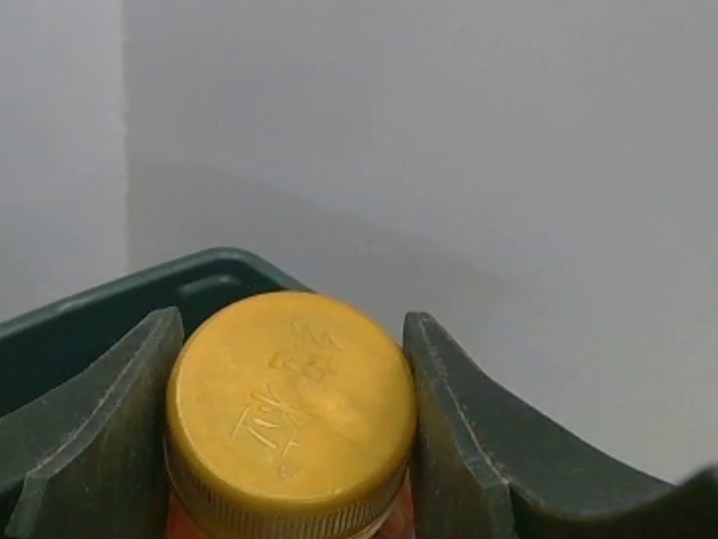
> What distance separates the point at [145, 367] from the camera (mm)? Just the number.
114
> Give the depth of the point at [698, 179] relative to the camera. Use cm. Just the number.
44.9
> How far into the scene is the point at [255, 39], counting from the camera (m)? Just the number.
0.515
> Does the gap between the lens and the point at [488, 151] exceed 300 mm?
Yes
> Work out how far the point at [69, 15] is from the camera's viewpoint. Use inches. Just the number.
19.2
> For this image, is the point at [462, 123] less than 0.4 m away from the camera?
No
